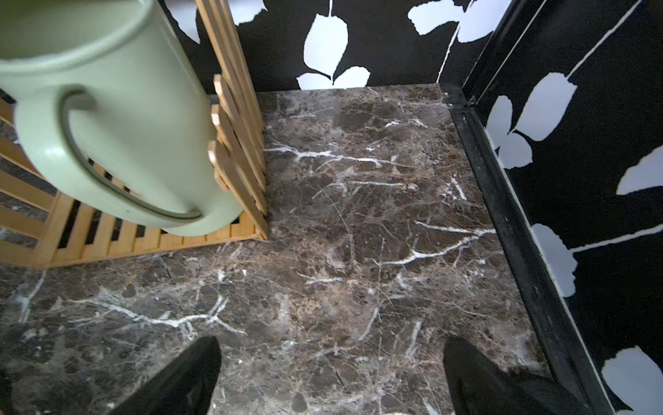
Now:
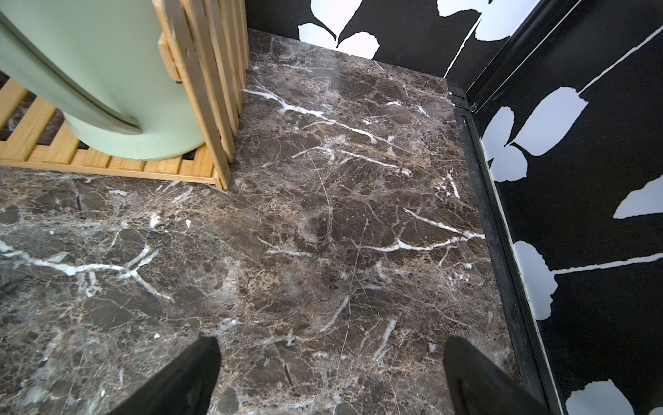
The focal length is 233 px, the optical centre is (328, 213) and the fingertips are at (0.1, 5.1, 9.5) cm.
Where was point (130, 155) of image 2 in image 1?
[196, 233]
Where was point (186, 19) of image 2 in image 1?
[225, 148]
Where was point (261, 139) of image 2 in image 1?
[285, 189]
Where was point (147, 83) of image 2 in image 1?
[203, 186]
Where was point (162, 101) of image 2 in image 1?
[213, 193]
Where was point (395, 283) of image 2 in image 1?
[415, 290]
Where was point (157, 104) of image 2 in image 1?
[211, 196]
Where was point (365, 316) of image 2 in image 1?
[394, 322]
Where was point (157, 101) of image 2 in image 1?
[211, 194]
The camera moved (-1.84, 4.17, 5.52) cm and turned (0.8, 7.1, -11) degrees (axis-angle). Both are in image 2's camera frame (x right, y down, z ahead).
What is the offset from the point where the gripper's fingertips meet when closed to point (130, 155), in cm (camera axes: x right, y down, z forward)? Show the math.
Match in image 1: (196, 233)
Lens distortion: small, but non-square pixels can throw off triangulation
Depth: about 21.0 cm
Right of the camera: about -17.9 cm
Down from the camera: about -4.9 cm
Offset = (right, down, depth) - fingertips = (-17.9, -4.9, 21.0) - (0.1, 5.1, 9.5) = (-18.0, -10.0, 11.5) cm
Would the fingertips close on that exact spot? no
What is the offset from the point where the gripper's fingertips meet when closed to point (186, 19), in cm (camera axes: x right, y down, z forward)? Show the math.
Match in image 1: (225, 148)
Lens distortion: small
Corrected for the turn = (225, 148) rotated by (-0.8, -7.1, 11) degrees = (204, 125)
Parallax in y = 125 - 19 = 106 px
Pixels from centre = 125 - 213 = -88 px
Depth = (focal length * move down - pixels from centre * move ahead) / parallax = (233 * 4.17 - (-88) * 5.52) / 106 = (971.61 - (-485.76)) / 106 = 1457.37 / 106 = 13.7 cm
Right of the camera: about -8.4 cm
Down from the camera: about -10.6 cm
Offset = (right, down, depth) - fingertips = (-8.4, -10.6, 13.7) - (0.1, 5.1, 9.5) = (-8.5, -15.7, 4.2) cm
Would the fingertips close on that exact spot? no
